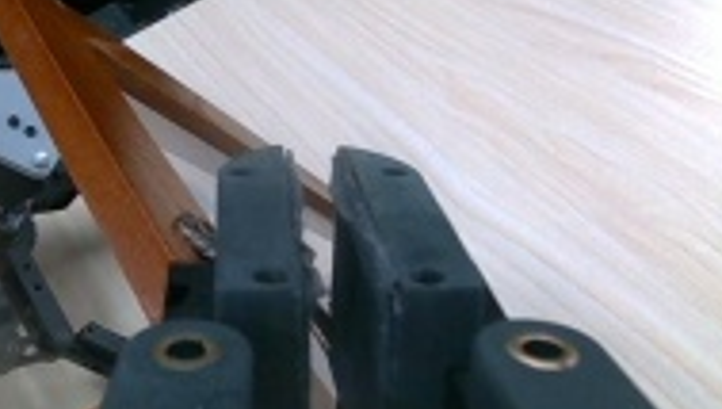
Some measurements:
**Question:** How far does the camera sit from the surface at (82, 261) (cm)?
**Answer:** 41.9

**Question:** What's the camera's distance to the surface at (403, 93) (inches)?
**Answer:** 18.6

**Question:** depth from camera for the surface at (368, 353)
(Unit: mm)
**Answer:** 87

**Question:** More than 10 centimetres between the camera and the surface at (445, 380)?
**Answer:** No.

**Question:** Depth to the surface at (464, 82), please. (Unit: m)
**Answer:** 0.470

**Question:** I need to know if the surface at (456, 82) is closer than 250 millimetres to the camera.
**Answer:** No.

